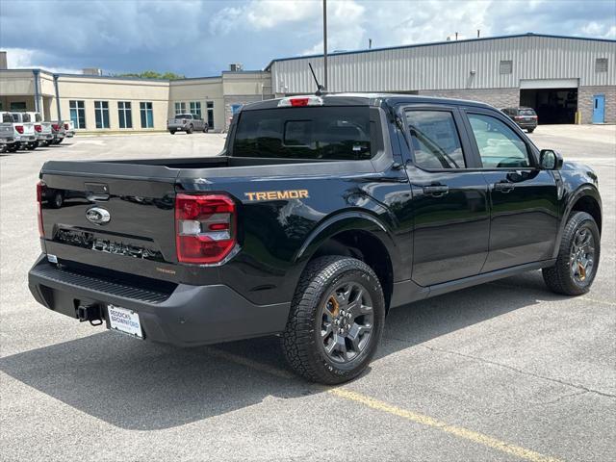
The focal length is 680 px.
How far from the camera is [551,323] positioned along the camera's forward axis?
19.0ft

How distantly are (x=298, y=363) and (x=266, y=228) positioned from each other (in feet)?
2.97

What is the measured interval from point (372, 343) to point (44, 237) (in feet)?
7.86

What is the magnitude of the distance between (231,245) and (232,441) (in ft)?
3.46

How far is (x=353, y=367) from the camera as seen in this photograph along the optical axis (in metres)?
4.47

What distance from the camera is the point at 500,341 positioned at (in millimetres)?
5336

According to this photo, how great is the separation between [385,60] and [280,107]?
5048cm

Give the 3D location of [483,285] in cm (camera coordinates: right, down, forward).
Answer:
(184, 57, 718)

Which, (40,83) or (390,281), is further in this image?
(40,83)

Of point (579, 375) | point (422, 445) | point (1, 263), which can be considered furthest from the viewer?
point (1, 263)

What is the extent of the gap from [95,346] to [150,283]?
4.78 ft

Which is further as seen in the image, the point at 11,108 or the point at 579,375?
the point at 11,108

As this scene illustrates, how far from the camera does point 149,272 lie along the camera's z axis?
13.2 feet

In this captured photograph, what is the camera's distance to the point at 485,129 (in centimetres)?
580

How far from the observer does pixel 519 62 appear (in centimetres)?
5259

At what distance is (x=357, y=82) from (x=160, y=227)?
52.5 meters

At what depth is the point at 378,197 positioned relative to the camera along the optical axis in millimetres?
4637

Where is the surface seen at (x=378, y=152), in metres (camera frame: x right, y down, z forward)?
(0.50, -0.55, 4.82)

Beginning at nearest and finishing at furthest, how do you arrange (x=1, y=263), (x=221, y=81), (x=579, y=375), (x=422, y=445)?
(x=422, y=445), (x=579, y=375), (x=1, y=263), (x=221, y=81)

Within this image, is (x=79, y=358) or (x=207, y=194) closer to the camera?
(x=207, y=194)

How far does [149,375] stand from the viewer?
4.64m

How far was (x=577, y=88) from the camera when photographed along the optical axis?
53031mm

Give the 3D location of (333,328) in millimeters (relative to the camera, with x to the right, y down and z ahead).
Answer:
(164, 629, 4402)
